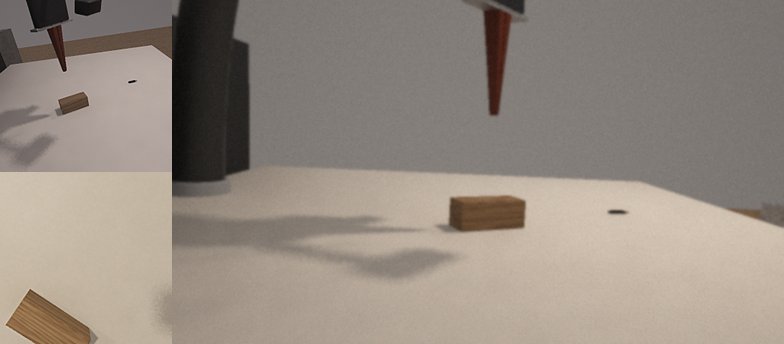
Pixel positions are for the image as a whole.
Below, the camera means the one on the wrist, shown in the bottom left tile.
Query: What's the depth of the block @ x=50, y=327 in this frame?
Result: Around 0.251 meters.
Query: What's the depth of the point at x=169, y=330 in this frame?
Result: Around 0.297 meters.
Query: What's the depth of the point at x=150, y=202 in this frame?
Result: Around 0.275 meters.
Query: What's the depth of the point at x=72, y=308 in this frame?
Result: Around 0.287 meters.
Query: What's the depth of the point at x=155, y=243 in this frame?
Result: Around 0.281 meters.
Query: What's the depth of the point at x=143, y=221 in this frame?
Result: Around 0.277 meters.
